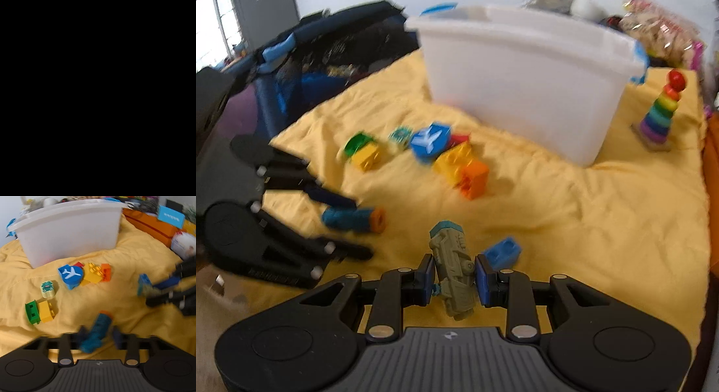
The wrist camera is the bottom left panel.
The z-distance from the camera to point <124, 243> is 30.7 cm.
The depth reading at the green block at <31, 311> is 15.2 cm.
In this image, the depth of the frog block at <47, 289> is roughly 18.3 cm.
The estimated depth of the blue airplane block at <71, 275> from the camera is 18.2 cm.
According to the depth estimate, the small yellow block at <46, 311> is 15.5 cm from the camera.
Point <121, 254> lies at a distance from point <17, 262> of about 29.4 cm.
